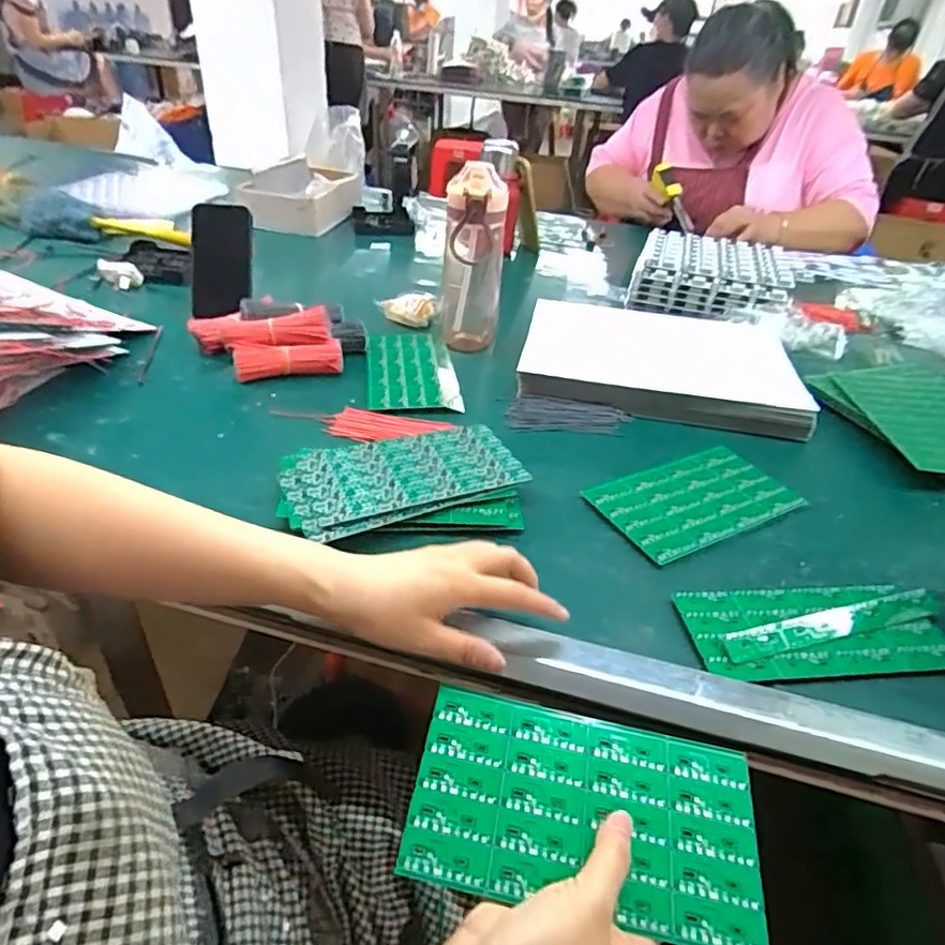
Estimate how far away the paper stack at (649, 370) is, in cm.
79.0
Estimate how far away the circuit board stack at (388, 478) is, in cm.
55.7
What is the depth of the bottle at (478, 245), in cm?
77.5
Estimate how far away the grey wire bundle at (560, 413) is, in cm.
68.8
